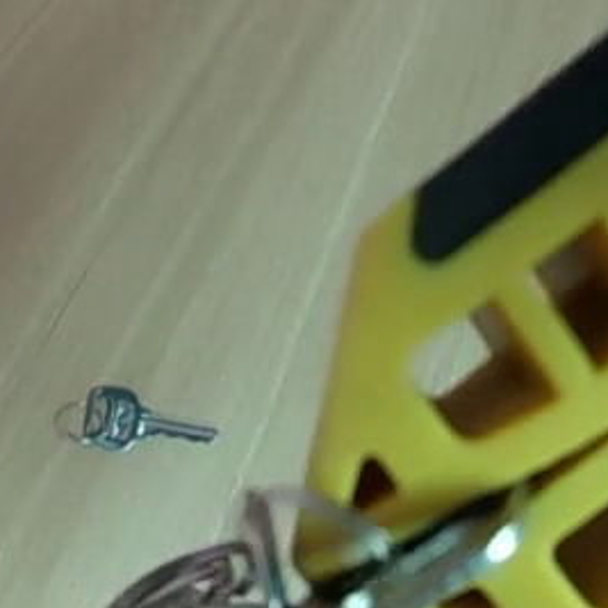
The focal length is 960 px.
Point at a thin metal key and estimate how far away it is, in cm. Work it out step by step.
Location: (112, 422)
Edges: (65, 406), (209, 442)
Size in the image = sqrt((209 - 65)**2 + (442 - 406)**2) = 148 px
Real size ~ 5.9 cm
Depth = focal length * real size / size in the image = 960 * 5.9 / 148 = 38.3 cm
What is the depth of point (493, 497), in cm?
7.9
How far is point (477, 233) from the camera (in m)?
0.08
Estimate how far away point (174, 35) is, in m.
0.46
